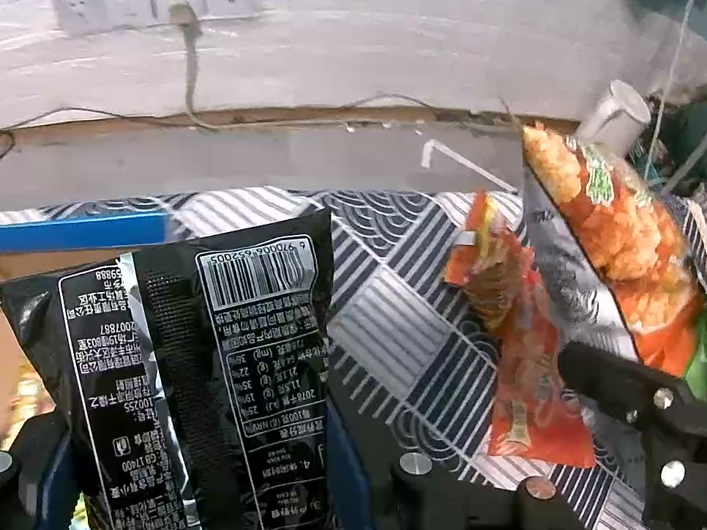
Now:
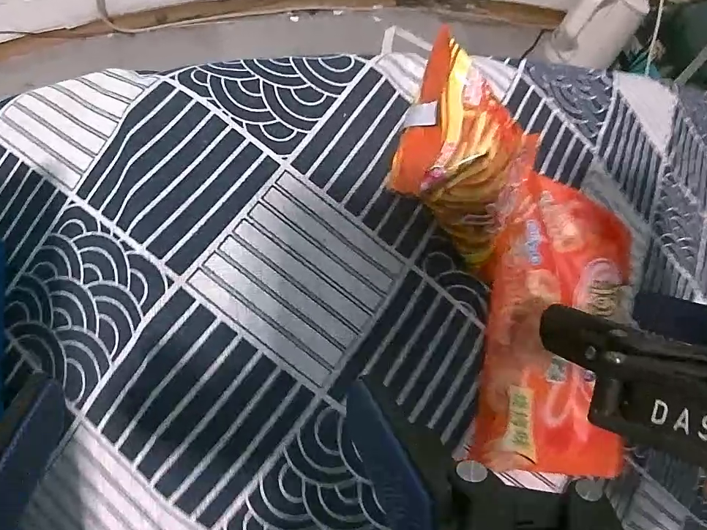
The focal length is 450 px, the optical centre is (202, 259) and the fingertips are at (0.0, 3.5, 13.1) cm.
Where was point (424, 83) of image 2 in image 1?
[468, 217]
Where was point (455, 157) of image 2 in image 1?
[484, 264]
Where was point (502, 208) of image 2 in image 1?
[509, 293]
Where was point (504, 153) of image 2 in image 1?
[512, 261]
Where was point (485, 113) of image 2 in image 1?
[502, 239]
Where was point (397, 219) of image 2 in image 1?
[446, 299]
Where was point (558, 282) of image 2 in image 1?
[543, 338]
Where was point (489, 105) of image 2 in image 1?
[505, 233]
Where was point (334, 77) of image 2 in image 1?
[412, 209]
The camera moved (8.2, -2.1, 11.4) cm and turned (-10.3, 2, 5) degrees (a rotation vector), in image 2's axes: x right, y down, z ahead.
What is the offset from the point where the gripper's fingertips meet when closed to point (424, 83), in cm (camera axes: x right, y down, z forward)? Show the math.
Same point in image 1: (468, 217)
Lens distortion: too large to triangulate
Estimated depth ≈ 16.2 cm
Right of the camera ≈ 9.3 cm
Down from the camera ≈ -7.4 cm
Offset = (right, down, depth) − fingertips = (9.3, -7.4, 16.2) − (0.0, 3.5, 13.1) = (9.3, -10.9, 3.1) cm
Is that point where the fingertips would close? no
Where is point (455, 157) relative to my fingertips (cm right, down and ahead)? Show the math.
Same point in image 1: (484, 264)
Lens distortion: too large to triangulate
Estimated depth ≈ 14.6 cm
Right of the camera ≈ 9.5 cm
Down from the camera ≈ -3.8 cm
Offset = (right, down, depth) − fingertips = (9.5, -3.8, 14.6) − (0.0, 3.5, 13.1) = (9.5, -7.3, 1.5) cm
Is that point where the fingertips would close? no
